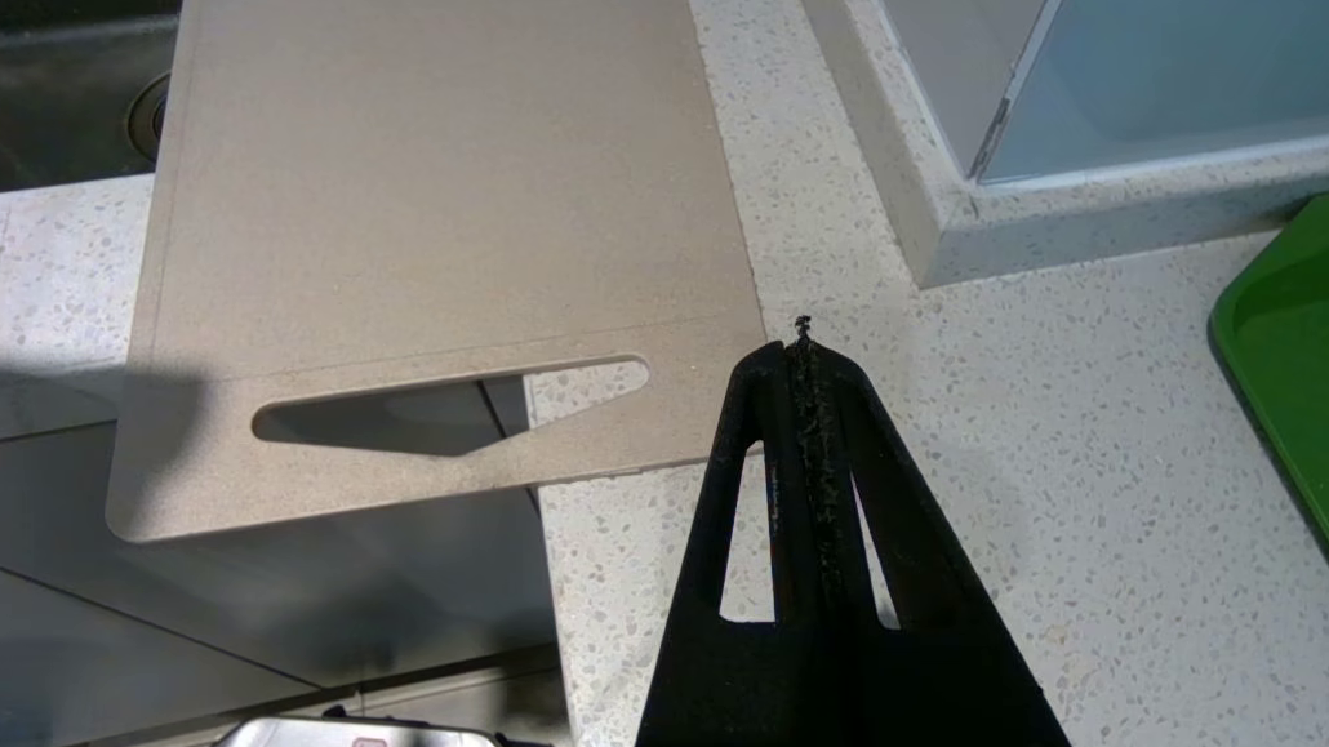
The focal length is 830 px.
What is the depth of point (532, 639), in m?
1.029
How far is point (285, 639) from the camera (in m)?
0.788
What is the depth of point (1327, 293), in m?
0.363
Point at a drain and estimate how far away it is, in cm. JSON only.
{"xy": [142, 109], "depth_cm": 65.1}
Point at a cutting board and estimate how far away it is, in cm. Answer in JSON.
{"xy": [447, 212], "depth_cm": 36.4}
